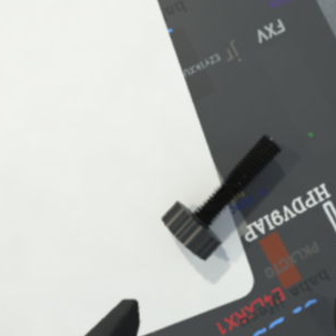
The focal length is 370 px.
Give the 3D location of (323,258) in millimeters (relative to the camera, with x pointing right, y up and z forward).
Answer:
(134, -79, 310)

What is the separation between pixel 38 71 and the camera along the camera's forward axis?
325mm

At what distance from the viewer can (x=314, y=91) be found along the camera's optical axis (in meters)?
0.312

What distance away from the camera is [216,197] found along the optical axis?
11.27 inches

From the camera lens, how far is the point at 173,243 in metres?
0.317

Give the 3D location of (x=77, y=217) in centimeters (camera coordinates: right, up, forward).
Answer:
(-7.3, -4.1, 32.1)

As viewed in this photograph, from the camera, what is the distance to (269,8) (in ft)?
1.033

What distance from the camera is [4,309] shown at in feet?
1.063

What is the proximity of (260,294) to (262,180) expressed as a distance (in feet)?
0.318

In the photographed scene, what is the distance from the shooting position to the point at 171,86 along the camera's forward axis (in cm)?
31.8

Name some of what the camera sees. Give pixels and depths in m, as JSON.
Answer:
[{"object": "bolt", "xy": [224, 194], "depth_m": 0.284}]

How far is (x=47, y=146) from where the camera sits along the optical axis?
32.4 centimetres
